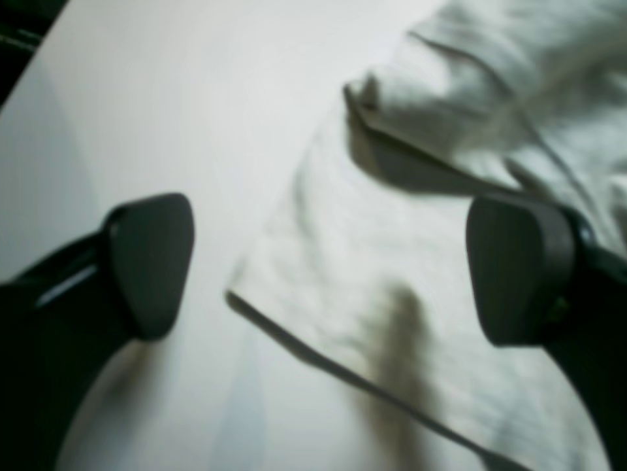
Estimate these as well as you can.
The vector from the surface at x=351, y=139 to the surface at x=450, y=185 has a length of 5.3 centimeters.
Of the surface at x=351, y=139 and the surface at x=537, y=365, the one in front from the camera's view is the surface at x=537, y=365.
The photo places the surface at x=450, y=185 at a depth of 16.7 centimeters.
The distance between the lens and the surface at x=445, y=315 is 15.4 centimeters.
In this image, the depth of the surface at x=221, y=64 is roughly 19.2 centimeters.
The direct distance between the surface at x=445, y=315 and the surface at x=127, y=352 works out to 14.2 centimeters.
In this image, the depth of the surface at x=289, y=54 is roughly 19.0 centimeters.
